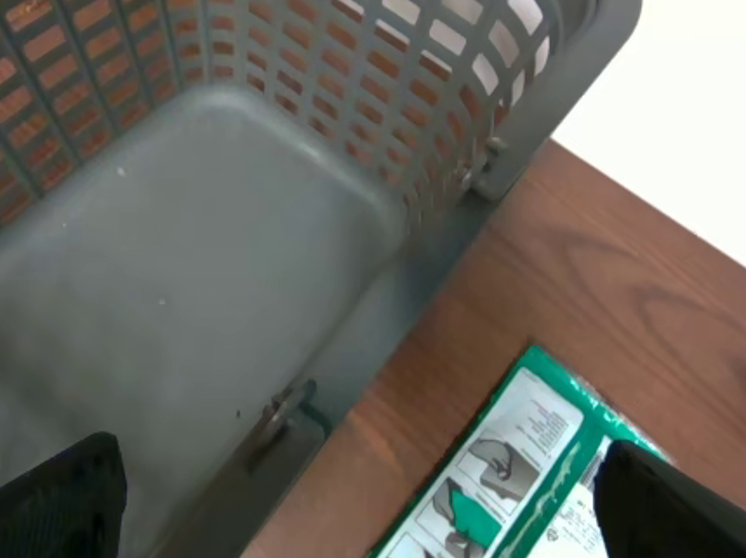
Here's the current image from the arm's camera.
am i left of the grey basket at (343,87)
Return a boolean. false
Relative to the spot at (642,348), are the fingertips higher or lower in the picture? lower
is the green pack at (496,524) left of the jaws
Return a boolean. false
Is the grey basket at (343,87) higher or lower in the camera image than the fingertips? higher
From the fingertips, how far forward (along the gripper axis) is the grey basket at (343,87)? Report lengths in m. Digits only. 0.362
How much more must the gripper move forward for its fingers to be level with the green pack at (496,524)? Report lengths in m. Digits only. 0.204
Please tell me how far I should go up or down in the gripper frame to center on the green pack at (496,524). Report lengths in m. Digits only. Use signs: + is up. -0.260
